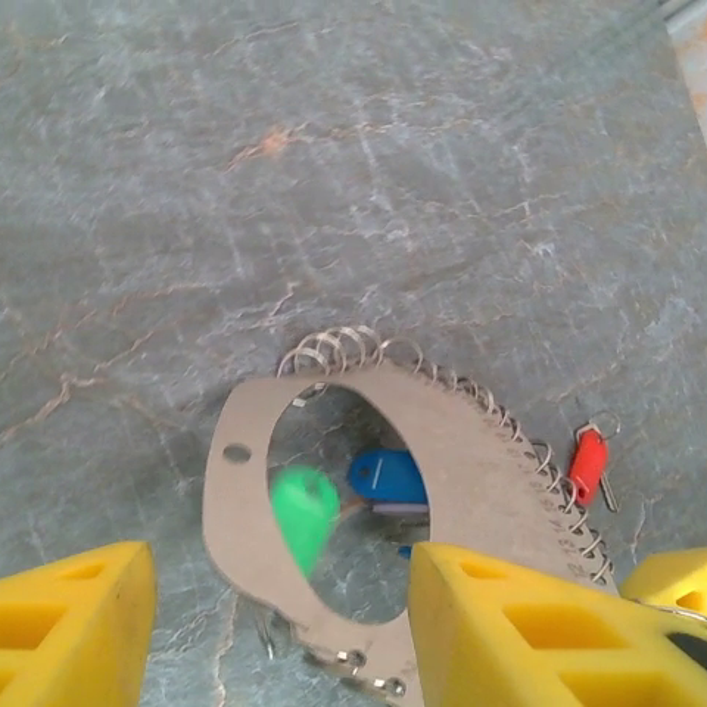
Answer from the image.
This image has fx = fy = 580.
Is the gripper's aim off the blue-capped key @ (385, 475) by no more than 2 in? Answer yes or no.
no

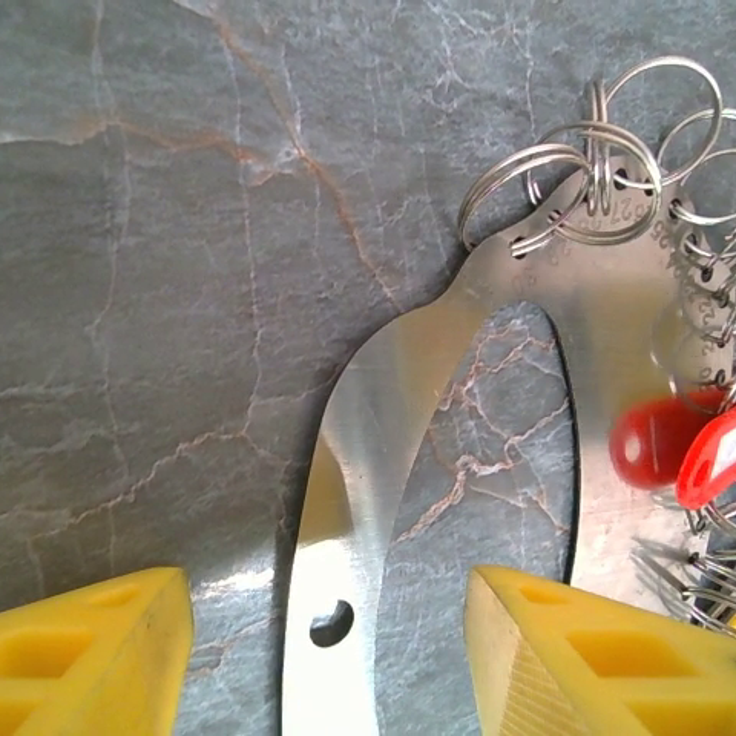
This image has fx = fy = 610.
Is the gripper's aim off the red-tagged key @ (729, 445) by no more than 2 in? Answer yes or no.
no

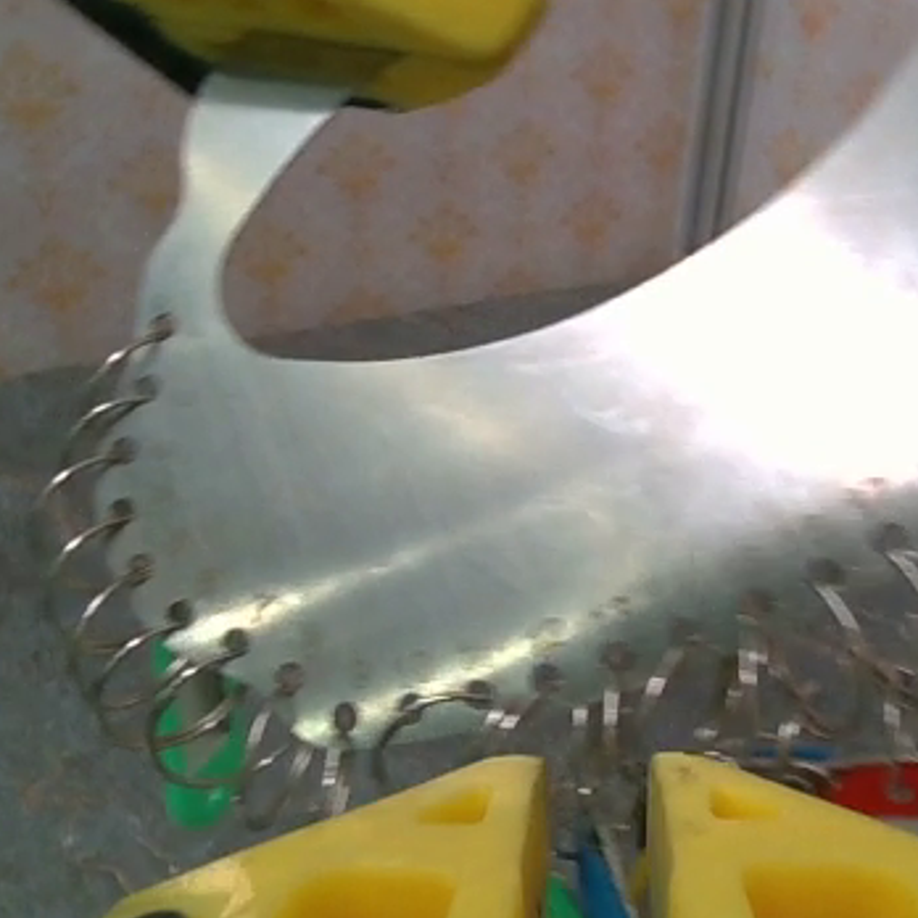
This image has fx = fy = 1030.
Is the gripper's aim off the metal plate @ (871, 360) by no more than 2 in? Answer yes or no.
yes

